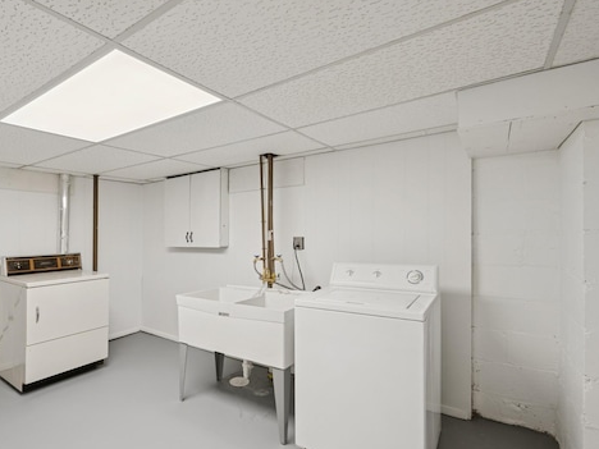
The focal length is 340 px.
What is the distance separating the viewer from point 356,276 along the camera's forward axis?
2.48 meters

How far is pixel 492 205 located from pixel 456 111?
2.37ft

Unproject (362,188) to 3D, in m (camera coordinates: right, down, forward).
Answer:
(0.48, -0.28, 2.85)

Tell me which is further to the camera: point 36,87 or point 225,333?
point 225,333

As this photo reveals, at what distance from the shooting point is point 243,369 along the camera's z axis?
2.94 meters

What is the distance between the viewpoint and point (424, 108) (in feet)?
6.68

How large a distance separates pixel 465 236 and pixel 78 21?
243 centimetres

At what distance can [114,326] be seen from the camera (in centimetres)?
388

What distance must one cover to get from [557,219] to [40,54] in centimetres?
280

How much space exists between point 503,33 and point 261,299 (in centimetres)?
221

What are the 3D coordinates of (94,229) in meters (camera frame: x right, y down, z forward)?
(-2.34, 0.06, 3.63)

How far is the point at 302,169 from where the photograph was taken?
3.11 metres

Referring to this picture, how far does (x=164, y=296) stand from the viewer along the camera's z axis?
13.2 feet

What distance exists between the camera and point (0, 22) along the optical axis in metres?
1.00

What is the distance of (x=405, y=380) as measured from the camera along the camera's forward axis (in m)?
1.73

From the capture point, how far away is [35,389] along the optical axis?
2562 millimetres

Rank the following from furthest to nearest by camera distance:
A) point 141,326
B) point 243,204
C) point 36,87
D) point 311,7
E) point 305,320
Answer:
1. point 141,326
2. point 243,204
3. point 305,320
4. point 36,87
5. point 311,7

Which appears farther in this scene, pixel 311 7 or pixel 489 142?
pixel 489 142

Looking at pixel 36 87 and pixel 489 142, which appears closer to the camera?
pixel 36 87

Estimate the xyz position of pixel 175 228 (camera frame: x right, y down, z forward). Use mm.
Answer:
(-1402, 48, 3713)

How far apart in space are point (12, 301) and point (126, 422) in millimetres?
1555

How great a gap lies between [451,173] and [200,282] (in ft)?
8.71

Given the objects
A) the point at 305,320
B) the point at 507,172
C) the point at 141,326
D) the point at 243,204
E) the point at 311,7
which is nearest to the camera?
the point at 311,7
